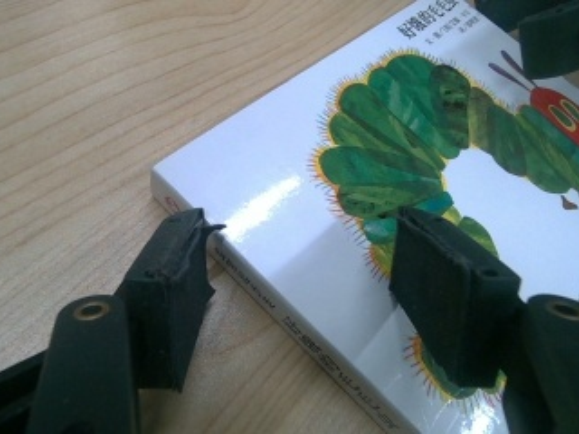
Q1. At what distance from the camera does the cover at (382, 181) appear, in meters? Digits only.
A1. 0.112

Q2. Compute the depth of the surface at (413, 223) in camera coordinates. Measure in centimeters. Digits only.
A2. 8.8

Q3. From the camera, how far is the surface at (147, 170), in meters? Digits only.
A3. 0.121

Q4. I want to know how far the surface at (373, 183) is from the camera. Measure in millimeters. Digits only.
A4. 110

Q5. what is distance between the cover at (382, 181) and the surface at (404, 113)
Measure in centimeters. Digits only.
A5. 4.6

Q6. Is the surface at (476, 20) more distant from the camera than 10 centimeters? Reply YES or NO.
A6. YES

